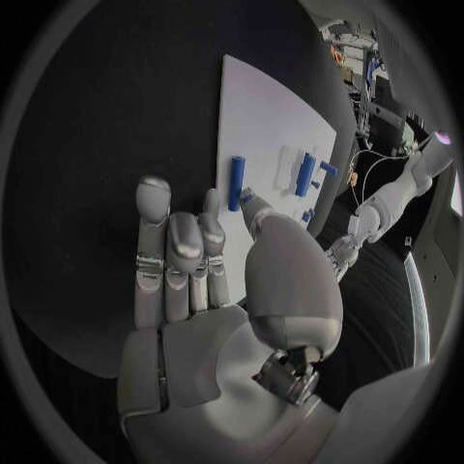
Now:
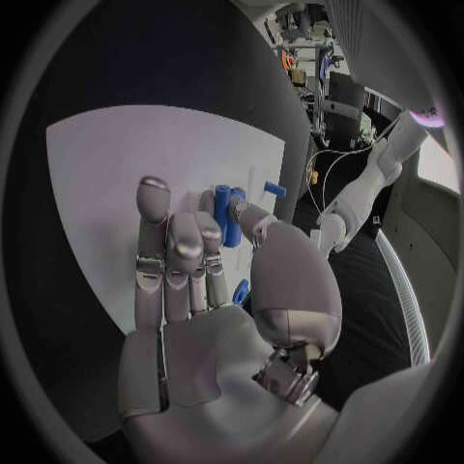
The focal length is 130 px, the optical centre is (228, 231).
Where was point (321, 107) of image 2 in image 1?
[366, 109]
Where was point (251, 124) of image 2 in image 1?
[318, 111]
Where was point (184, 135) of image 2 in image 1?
[287, 105]
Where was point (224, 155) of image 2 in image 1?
[303, 127]
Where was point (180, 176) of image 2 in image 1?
[281, 129]
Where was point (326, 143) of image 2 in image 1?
[369, 146]
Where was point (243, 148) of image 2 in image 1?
[312, 126]
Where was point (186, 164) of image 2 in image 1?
[285, 124]
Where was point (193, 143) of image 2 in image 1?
[290, 112]
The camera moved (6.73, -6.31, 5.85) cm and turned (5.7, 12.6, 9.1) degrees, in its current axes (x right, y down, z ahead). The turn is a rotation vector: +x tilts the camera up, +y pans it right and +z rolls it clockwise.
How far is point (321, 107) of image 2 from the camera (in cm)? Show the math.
Match in image 1: (366, 109)
Lens distortion: too large to triangulate
Depth by eye ≈ 72.7 cm
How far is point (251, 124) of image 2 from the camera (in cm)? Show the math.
Match in image 1: (318, 111)
Lens distortion: too large to triangulate
Depth by eye ≈ 17.3 cm
